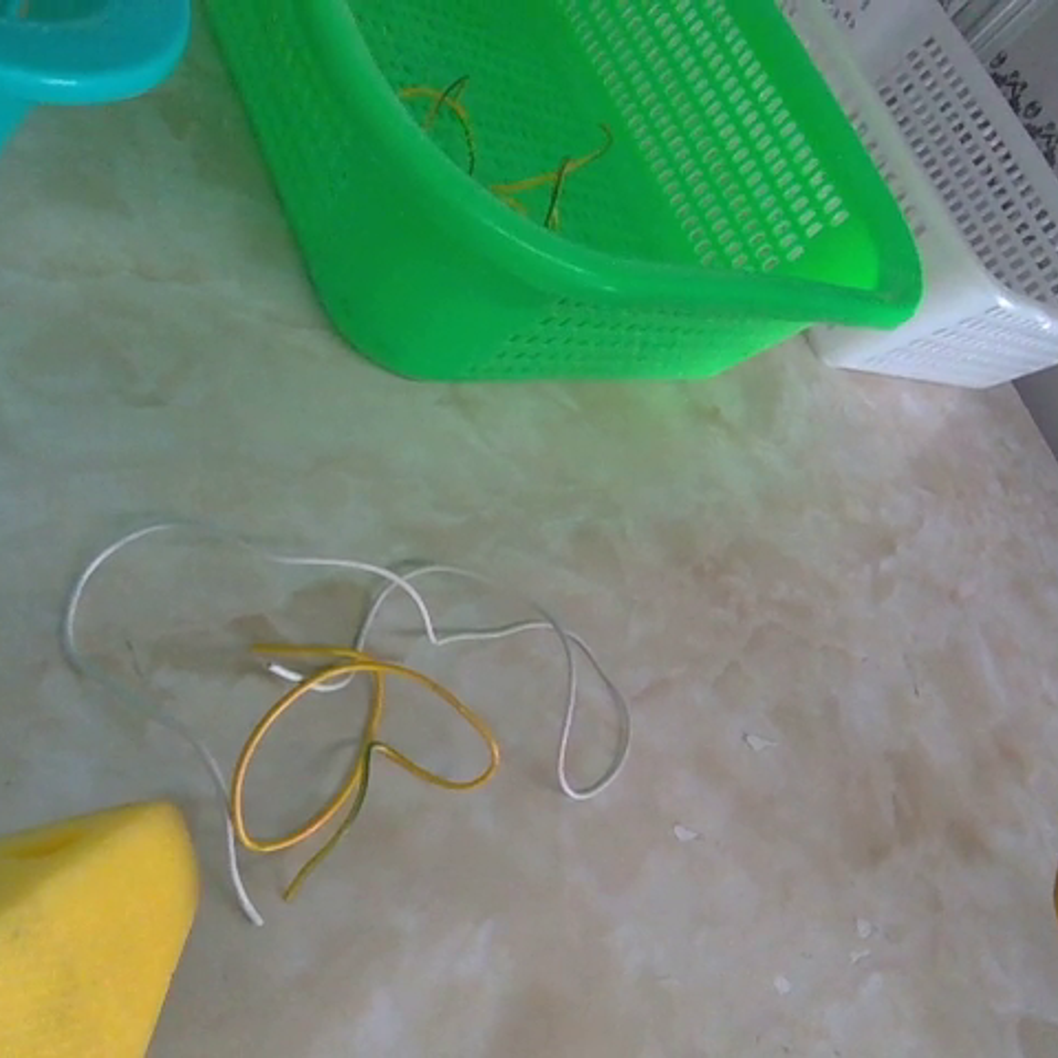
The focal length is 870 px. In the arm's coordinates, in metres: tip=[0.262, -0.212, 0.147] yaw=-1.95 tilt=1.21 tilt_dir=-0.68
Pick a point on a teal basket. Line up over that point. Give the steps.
Teal basket: pixel (3, 56)
Going straight down, the gripper lands at: (230, 1009)
Error right in the image ≈ -0.097 m
Error up in the image ≈ 0.105 m
Image right, in the arm's axes = (cos(yaw), sin(yaw)) = (cos(-1.95), sin(-1.95)) = (-0.370, -0.929)
Image up, in the arm's axes = (-sin(yaw), cos(yaw)) = (0.929, -0.370)
Move = error right · image right + error up · image up = -0.097 · (-0.370, -0.929) + 0.105 · (0.929, -0.370) = (0.133, 0.051) m
Goal = tip + move = (0.262, -0.212) + (0.133, 0.051) = (0.395, -0.161) m
Distance to move = √(0.133² + 0.051²) = 0.142 m
Lined up before moving (within 0.02 m)? 0.142 ≥ 0.02, so no
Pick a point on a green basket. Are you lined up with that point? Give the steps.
Green basket: pixel (732, 221)
Going straight down, the gripper lands at: (230, 1009)
Error right in the image ≈ 0.126 m
Error up in the image ≈ 0.337 m
Image right, in the arm's axes = (cos(yaw), sin(yaw)) = (cos(-1.95), sin(-1.95)) = (-0.370, -0.929)
Image up, in the arm's axes = (-sin(yaw), cos(yaw)) = (0.929, -0.370)
Move = error right · image right + error up · image up = 0.126 · (-0.370, -0.929) + 0.337 · (0.929, -0.370) = (0.266, -0.242) m
Goal = tip + move = (0.262, -0.212) + (0.266, -0.242) = (0.528, -0.454) m
Distance to move = √(0.266² + (-0.242)²) = 0.360 m
Lined up (within 0.02 m)? 0.360 ≥ 0.02, so no
